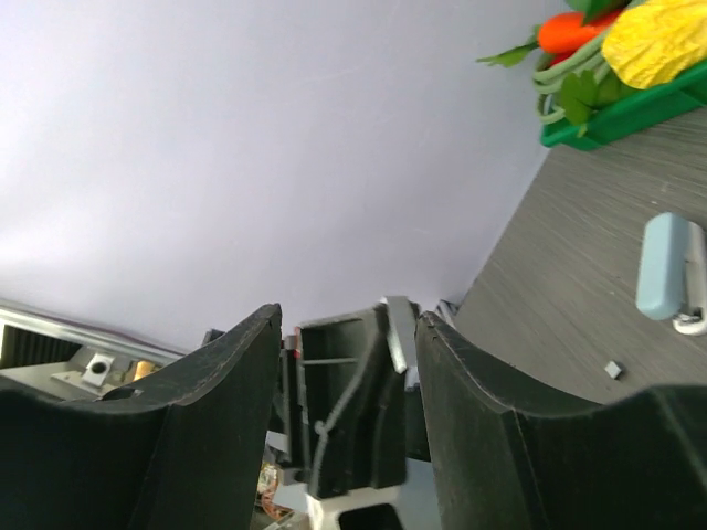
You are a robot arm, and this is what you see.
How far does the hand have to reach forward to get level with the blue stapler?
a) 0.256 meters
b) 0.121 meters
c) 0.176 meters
b
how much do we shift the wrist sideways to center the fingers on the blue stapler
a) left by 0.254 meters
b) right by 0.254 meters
b
